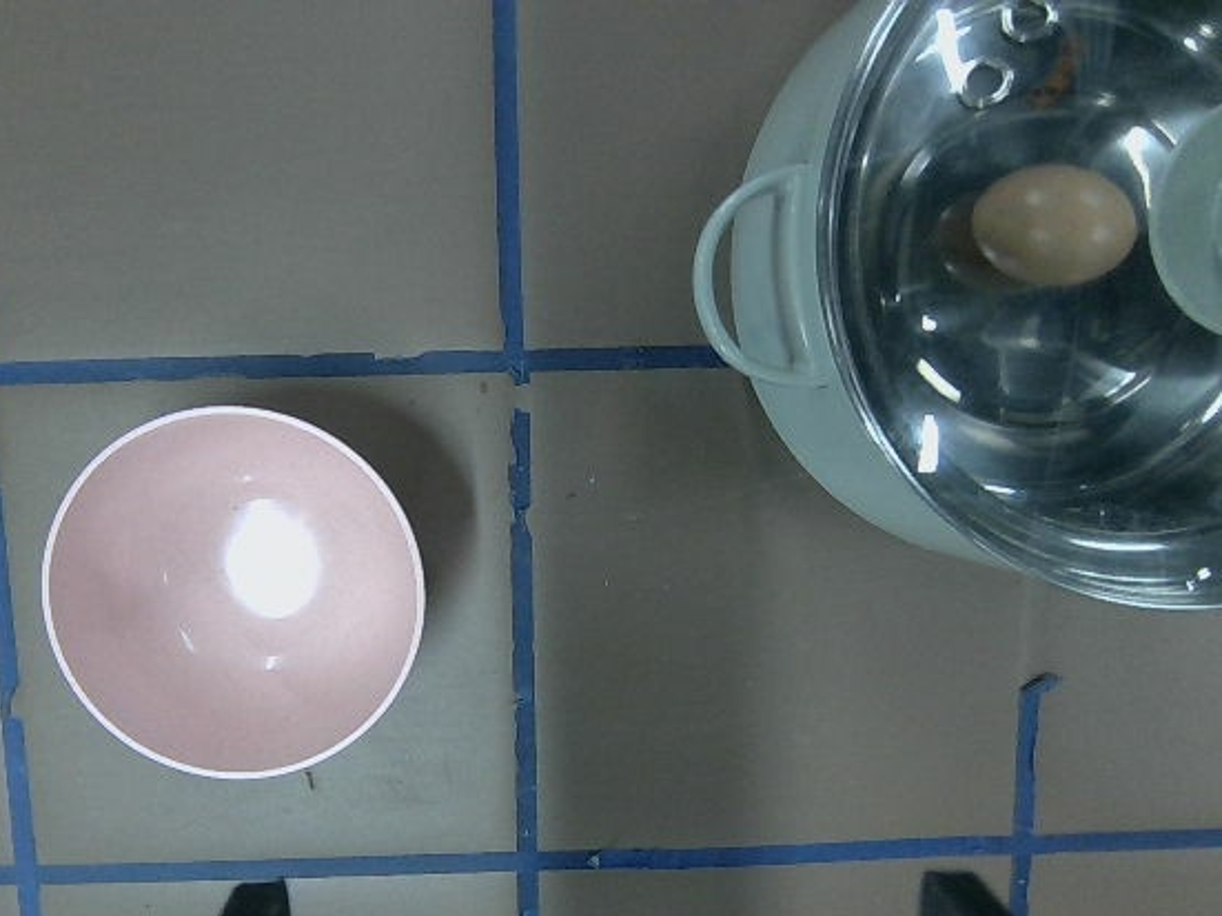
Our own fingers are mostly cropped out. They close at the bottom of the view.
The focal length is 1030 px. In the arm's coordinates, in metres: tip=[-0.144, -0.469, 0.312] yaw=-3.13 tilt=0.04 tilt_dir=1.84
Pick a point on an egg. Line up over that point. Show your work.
Egg: at (1052, 222)
Where the gripper would land: (538, 561)
Gap right in the image ≈ 0.145 m
Gap up in the image ≈ 0.126 m
Image right, in the arm's axes = (cos(yaw), sin(yaw)) = (cos(-3.13), sin(-3.13)) = (-1.000, -0.012)
Image up, in the arm's axes = (-sin(yaw), cos(yaw)) = (0.012, -1.000)
Move = gap right × image right + gap up × image up = 0.145 × (-1.000, -0.012) + 0.126 × (0.012, -1.000) = (-0.143, -0.128) m
New position = tip + move = (-0.144, -0.469) + (-0.143, -0.128) = (-0.287, -0.597) m
Length of the move = √((-0.143)² + (-0.128)²) = 0.192 m
Already lined up (within 0.02 m)? 0.192 ≥ 0.02, so no
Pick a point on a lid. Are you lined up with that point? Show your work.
Lid: at (1023, 189)
Where the gripper would land: (538, 561)
Gap right in the image ≈ 0.140 m
Gap up in the image ≈ 0.137 m
Image right, in the arm's axes = (cos(yaw), sin(yaw)) = (cos(-3.13), sin(-3.13)) = (-1.000, -0.012)
Image up, in the arm's axes = (-sin(yaw), cos(yaw)) = (0.012, -1.000)
Move = gap right × image right + gap up × image up = 0.140 × (-1.000, -0.012) + 0.137 × (0.012, -1.000) = (-0.138, -0.139) m
New position = tip + move = (-0.144, -0.469) + (-0.138, -0.139) = (-0.282, -0.608) m
Length of the move = √((-0.138)² + (-0.139)²) = 0.196 m
Lined up (within 0.02 m)? 0.196 ≥ 0.02, so no
